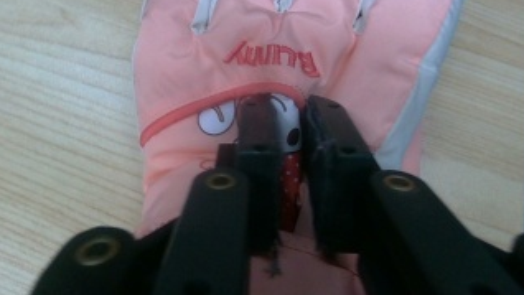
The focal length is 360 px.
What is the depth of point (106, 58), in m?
0.137
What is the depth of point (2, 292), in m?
0.103
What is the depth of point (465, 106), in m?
0.147
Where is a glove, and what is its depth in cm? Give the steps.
Location: (272, 20)
Edge pixels: (136, 77), (439, 67)
Span in the image = √((439 - 136)² + (77 - 67)²) = 303 px
True span ≈ 9.5 cm
Distance from the camera = focal length × true span / span in the image = 360 × 9.5 / 303 = 11.3 cm
